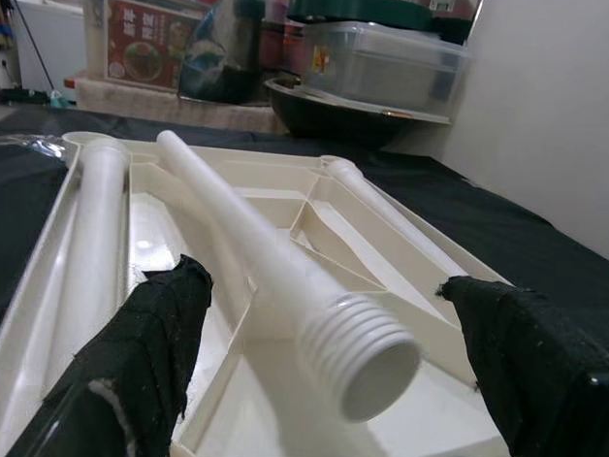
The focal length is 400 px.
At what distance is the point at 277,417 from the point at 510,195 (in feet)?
2.224

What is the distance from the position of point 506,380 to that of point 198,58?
3.635 ft

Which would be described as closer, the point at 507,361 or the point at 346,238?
the point at 507,361

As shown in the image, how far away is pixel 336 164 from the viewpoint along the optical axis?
52.8cm

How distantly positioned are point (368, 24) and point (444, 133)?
29.9 centimetres

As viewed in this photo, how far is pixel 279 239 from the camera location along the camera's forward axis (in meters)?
0.218

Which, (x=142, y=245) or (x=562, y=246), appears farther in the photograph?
(x=562, y=246)

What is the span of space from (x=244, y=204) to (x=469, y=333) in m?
0.187

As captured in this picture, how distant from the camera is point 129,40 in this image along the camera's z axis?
3.241 ft

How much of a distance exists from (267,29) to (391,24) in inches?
17.78

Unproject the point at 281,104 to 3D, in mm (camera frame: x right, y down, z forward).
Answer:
(-50, -273, 868)

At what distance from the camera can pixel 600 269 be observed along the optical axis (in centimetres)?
50.5

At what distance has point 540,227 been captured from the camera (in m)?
0.613

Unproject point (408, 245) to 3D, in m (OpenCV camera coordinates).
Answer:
(0.096, 0.016, 0.363)

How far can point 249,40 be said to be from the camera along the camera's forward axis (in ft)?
3.549

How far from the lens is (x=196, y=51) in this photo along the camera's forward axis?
1024 millimetres

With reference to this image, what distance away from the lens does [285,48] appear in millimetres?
1143

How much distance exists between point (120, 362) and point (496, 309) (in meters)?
0.072

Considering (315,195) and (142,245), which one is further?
(315,195)

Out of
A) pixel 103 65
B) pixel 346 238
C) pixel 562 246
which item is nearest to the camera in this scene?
pixel 346 238

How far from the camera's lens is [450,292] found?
104 mm

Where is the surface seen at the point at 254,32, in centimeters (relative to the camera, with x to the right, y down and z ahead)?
(-13.7, -53.7, 108.1)

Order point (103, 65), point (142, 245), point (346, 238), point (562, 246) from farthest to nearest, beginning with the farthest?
point (103, 65), point (562, 246), point (346, 238), point (142, 245)
